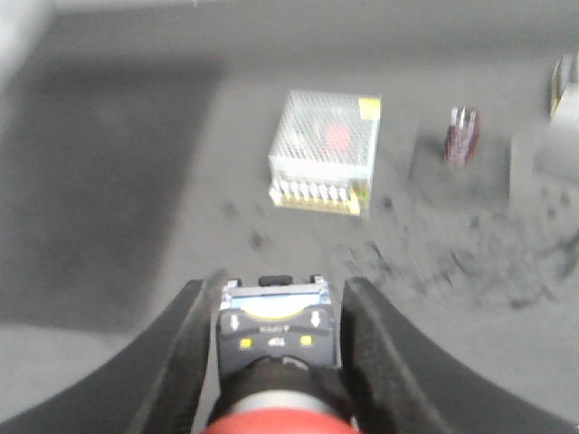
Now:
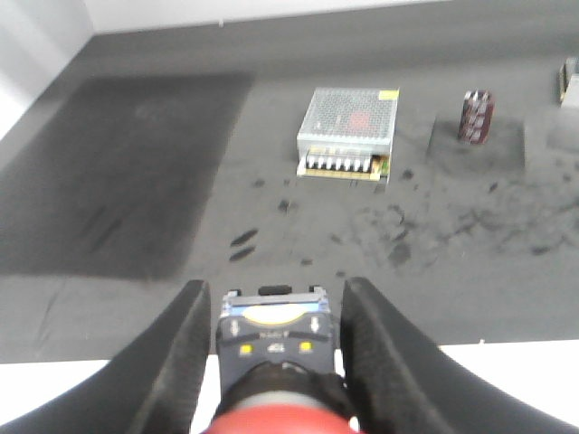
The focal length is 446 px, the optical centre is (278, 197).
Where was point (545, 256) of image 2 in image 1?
[523, 311]
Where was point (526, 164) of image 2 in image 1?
[510, 194]
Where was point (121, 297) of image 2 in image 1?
[80, 352]
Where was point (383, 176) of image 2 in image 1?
[361, 205]
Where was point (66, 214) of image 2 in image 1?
[20, 244]
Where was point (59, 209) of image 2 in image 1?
[12, 237]
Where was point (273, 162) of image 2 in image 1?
[245, 182]
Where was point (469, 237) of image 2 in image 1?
[448, 285]
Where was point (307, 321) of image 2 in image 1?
moved
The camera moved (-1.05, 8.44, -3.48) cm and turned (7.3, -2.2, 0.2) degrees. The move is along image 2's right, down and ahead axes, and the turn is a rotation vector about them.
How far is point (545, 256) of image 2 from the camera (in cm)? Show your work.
Match in image 1: (523, 311)
Lens distortion: small
With the camera's turn undone = (523, 311) rotated by (-7.3, 2.2, -0.2) degrees = (558, 376)
Shift in y = 376 − 256 = 120 px
Pixels from centre = 376 − 197 = 179 px
Depth = (focal length × move down − pixels from centre × move ahead) / shift = (446 × 8.44 − 179 × (-3.48)) / 120 = (3764.24 − (-622.92)) / 120 = 4387.16 / 120 = 36.6 cm
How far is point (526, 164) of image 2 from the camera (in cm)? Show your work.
Match in image 1: (510, 194)
Lens distortion: small
With the camera's turn undone = (510, 194) rotated by (-7.3, 2.2, -0.2) degrees = (534, 251)
Shift in y = 251 − 164 = 87 px
Pixels from centre = 251 − 197 = 54 px
Depth = (focal length × move down − pixels from centre × move ahead) / shift = (446 × 8.44 − 54 × (-3.48)) / 87 = (3764.24 − (-187.92)) / 87 = 3952.16 / 87 = 45.4 cm
